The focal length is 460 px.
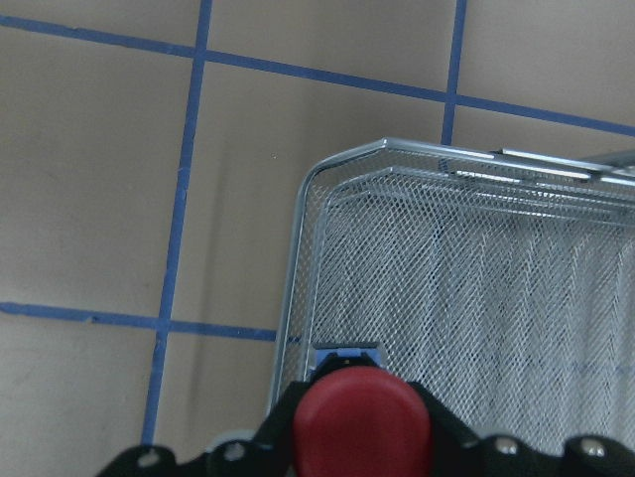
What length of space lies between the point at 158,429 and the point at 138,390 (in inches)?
1.51

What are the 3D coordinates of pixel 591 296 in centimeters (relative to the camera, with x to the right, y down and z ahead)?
(25.7, 5.5, 43.5)

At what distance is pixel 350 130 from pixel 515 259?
0.629 ft

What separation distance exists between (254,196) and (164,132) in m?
0.095

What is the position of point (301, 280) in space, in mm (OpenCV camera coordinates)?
(-17, 38, 412)

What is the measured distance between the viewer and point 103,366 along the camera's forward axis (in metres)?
0.393

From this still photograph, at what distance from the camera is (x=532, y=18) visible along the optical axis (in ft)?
1.479

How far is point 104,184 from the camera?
1.300ft

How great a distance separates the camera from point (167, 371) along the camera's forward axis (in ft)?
1.310

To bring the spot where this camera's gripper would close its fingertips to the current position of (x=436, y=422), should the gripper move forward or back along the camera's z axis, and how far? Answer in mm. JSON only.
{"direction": "back", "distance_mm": 34}

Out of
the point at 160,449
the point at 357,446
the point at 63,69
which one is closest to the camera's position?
the point at 160,449

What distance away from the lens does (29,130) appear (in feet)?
1.278

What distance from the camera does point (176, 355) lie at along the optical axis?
40.1 cm

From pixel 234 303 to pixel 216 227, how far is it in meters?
0.069

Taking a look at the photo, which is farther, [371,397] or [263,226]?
[263,226]

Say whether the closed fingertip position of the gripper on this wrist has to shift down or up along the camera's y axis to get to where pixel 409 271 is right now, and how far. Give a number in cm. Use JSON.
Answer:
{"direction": "up", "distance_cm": 2.9}

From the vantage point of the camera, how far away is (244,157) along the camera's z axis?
0.412 meters

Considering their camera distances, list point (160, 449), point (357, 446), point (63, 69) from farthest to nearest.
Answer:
point (63, 69) > point (357, 446) > point (160, 449)

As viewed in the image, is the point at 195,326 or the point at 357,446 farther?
the point at 195,326

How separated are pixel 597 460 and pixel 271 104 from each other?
0.373 m

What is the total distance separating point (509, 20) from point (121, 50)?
36.3cm

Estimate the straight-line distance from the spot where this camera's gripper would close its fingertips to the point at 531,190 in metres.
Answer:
0.228

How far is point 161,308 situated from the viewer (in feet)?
1.312

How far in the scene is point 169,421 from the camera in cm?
39.8

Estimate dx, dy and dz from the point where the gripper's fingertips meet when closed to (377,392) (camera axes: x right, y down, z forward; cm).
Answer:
(0.5, -1.4, -2.8)

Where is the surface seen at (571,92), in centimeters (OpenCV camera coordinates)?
(24.9, -14.4, 45.4)
